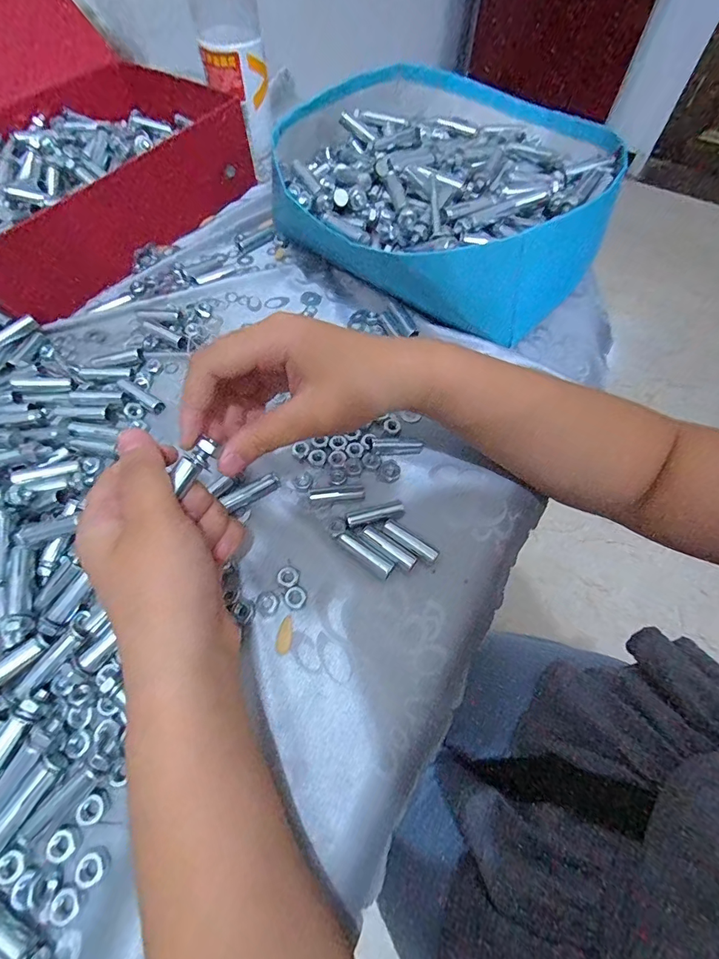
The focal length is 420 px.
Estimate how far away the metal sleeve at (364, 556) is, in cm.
27.2
